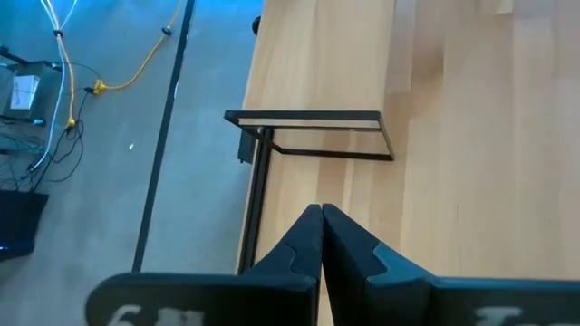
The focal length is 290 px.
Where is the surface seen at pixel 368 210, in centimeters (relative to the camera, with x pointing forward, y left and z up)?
(46.7, -12.1, -7.0)

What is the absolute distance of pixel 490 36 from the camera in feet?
1.48

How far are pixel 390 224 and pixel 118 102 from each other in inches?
89.76

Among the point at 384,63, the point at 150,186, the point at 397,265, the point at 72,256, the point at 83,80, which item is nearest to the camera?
the point at 397,265

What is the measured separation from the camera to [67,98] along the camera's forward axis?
240.9 cm

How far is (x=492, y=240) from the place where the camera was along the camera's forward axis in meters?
0.39

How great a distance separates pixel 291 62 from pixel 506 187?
34.3 cm

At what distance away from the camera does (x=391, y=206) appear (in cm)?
45.4

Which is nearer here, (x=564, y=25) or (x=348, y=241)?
(x=348, y=241)

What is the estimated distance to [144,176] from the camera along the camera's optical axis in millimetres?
1866

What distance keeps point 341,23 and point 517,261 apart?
0.39 m

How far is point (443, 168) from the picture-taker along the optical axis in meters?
0.44

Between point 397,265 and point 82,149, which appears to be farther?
point 82,149

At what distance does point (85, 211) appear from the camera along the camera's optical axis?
2014 mm

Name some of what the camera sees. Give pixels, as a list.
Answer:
- black metal bracket [307, 136]

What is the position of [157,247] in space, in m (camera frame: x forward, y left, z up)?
(1.698, 0.787, -0.474)

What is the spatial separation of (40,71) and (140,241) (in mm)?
1893

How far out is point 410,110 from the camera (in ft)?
1.56
